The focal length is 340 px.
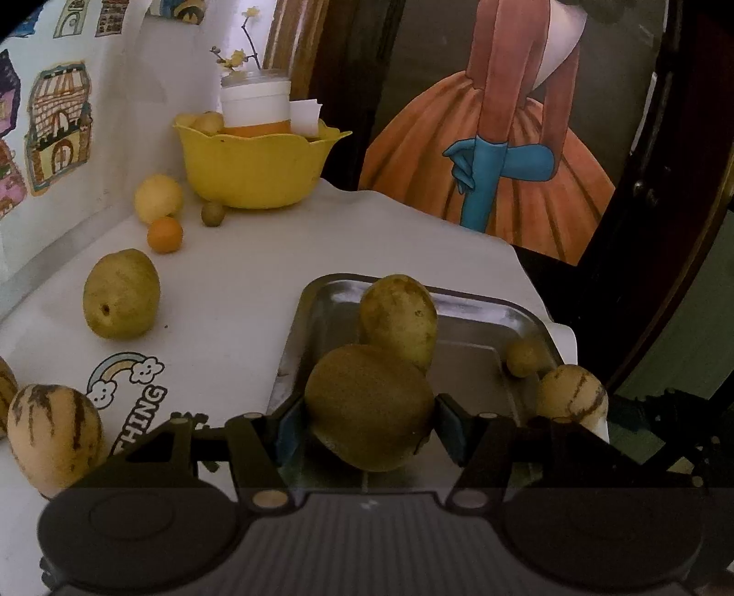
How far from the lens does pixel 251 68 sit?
1.119 ft

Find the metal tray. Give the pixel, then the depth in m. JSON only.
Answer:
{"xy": [482, 315], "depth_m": 0.281}

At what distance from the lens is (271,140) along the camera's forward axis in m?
0.28

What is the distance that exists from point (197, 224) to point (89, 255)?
123 mm

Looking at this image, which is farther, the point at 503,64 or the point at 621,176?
the point at 621,176

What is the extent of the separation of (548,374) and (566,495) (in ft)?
0.47

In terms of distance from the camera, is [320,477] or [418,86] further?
[418,86]

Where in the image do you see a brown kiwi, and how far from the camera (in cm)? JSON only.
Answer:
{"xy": [369, 407], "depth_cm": 13.3}

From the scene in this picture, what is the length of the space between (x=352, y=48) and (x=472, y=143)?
319 mm

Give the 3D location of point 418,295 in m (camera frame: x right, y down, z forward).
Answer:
(0.029, -0.013, 0.204)

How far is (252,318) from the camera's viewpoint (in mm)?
231

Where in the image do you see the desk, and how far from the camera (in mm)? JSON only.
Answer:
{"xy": [257, 265], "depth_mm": 284}

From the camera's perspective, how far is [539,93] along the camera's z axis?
532mm

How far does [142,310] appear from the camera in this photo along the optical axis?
16.9cm

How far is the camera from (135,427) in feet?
0.46

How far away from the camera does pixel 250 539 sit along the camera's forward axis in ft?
0.15

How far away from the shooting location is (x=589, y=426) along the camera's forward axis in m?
0.15

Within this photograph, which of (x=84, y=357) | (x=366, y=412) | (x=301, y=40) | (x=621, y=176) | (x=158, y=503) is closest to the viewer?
(x=158, y=503)

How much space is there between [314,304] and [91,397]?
16.6cm

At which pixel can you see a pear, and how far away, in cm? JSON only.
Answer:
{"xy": [121, 292], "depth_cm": 15.6}

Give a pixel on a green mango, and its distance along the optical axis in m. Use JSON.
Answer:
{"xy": [399, 322], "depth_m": 0.195}

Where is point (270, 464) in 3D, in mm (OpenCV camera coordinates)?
(-24, 36, 76)
